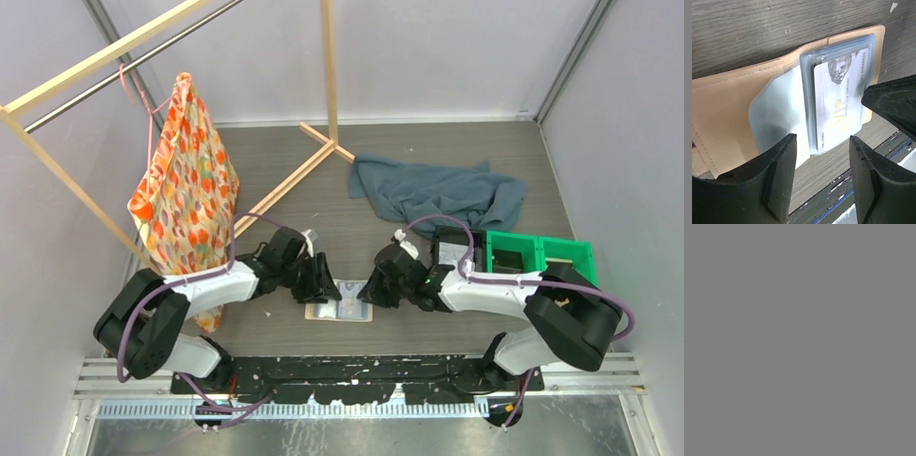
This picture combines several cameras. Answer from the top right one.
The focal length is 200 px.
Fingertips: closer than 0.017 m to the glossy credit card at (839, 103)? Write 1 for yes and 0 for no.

0

